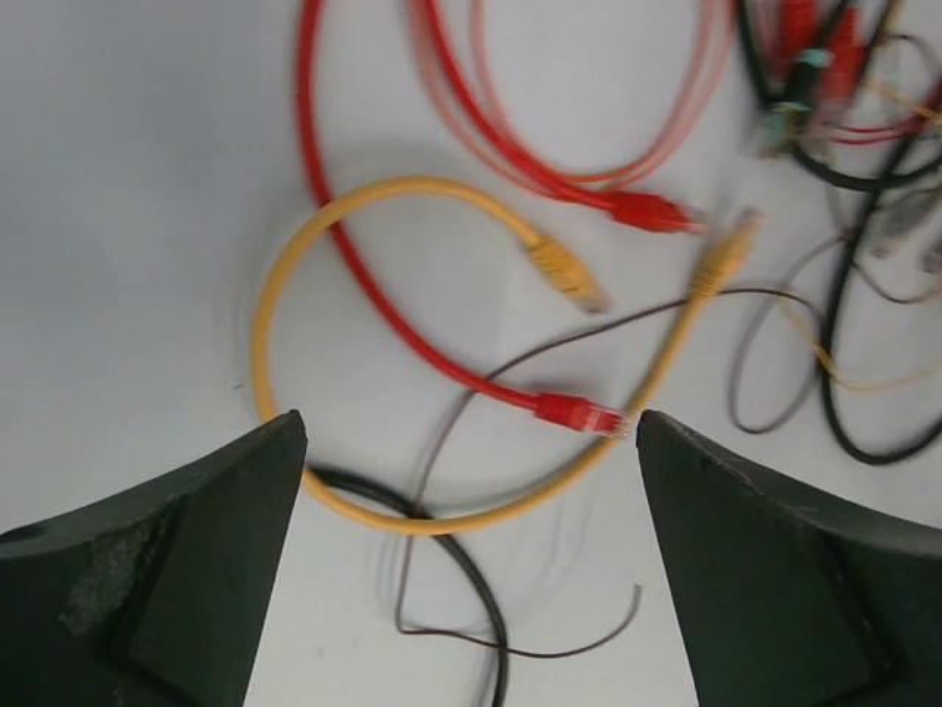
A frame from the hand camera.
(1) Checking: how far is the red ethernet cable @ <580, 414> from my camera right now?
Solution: 238 millimeters
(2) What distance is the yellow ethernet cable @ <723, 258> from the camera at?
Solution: 249 millimeters
